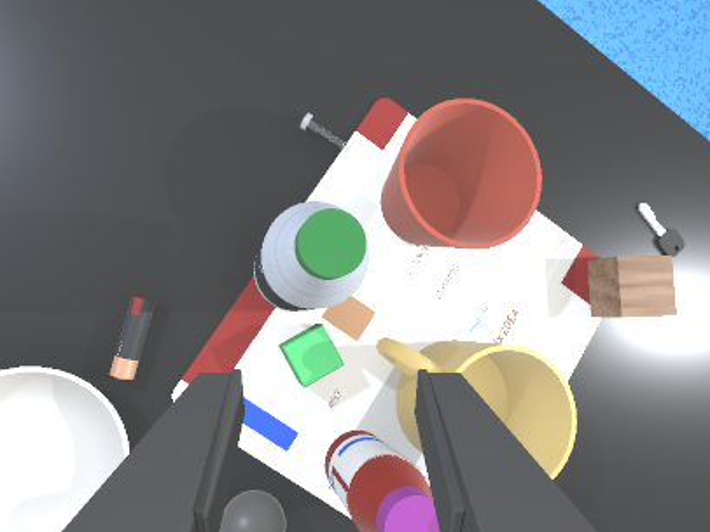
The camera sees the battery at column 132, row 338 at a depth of 31.5 centimeters.
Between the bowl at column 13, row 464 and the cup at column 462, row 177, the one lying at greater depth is the cup.
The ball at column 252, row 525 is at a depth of 29.8 centimeters.
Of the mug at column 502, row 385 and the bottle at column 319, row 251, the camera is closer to the bottle.
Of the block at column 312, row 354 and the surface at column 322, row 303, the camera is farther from the block at column 312, row 354.
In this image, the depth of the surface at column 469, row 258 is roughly 38.6 centimeters.
